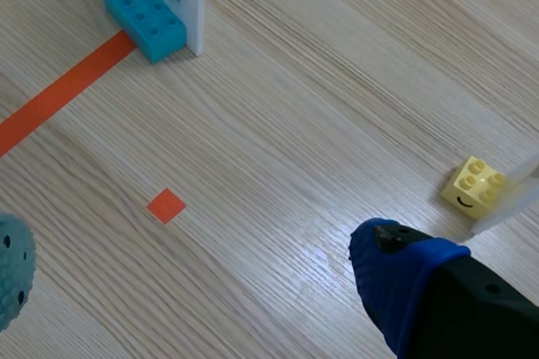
If this photo were flipped upside down, would the cyan block near (133, 4) appear below the small yellow studded brick near (474, 187)?
[A] no
[B] yes
B
After rotating the image 360 degrees, is the cyan block near (133, 4) on the right or left of the small yellow studded brick near (474, 187)?
[A] right
[B] left
B
If a scanner moves across this frame left to right, which of the small yellow studded brick near (474, 187) or the cyan block near (133, 4) gets scanned earlier?
[A] the cyan block
[B] the small yellow studded brick
A
If a loop walks image rows from top to bottom, which of the cyan block near (133, 4) or the small yellow studded brick near (474, 187) does it hit last?
[A] the cyan block
[B] the small yellow studded brick
B
